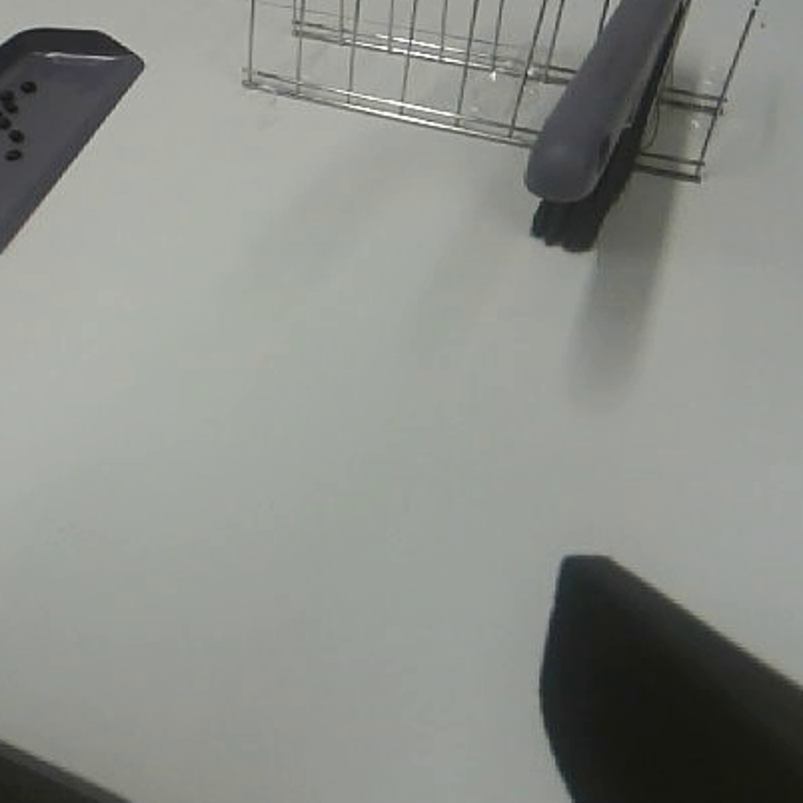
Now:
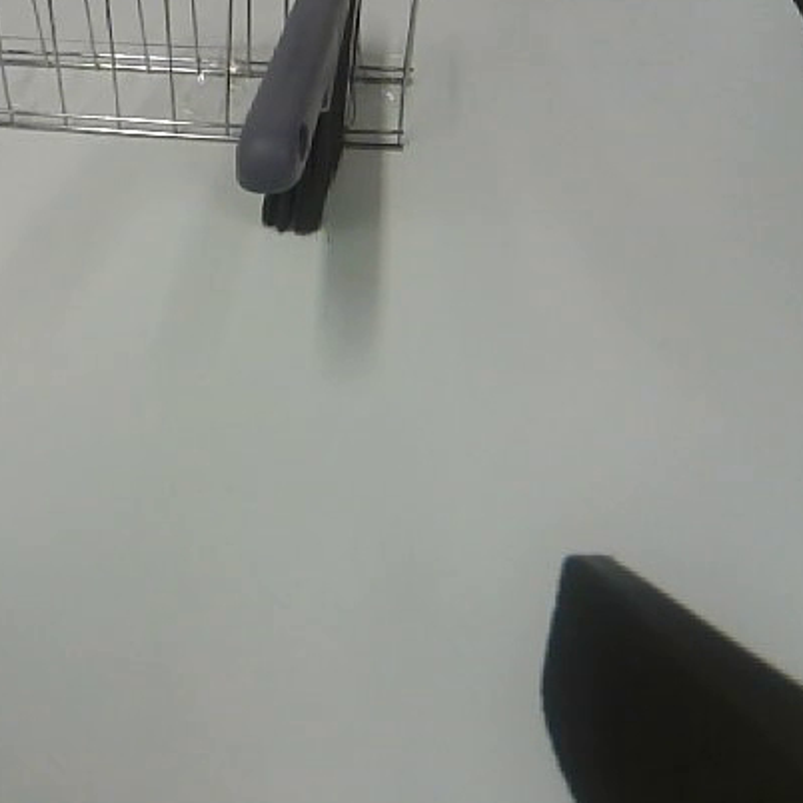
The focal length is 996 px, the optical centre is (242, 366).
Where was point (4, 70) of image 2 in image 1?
[301, 42]
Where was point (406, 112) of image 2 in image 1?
[711, 144]
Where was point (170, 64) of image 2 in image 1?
[466, 58]
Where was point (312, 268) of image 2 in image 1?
[577, 286]
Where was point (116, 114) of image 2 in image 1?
[401, 100]
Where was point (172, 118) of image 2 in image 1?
[457, 112]
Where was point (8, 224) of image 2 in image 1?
[278, 190]
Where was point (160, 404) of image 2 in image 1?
[393, 392]
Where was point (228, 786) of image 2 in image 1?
[395, 779]
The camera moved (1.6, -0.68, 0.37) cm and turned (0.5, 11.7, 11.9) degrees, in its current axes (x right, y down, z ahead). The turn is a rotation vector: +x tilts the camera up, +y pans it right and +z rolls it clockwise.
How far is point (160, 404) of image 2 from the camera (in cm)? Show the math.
Same point in image 1: (393, 392)
Lens distortion: small
Corrected for the turn = (393, 392) rotated by (-0.5, -11.7, -11.9) degrees = (193, 390)
Shift in x = 193 - 160 = 33 px
Pixels from centre = 193 - 242 = -49 px
Depth = (focal length * move right - pixels from centre * move ahead) / shift = (996 * 1.6 - (-49) * 0.37) / 33 = (1593.6 - (-18.13)) / 33 = 1611.73 / 33 = 48.8 cm
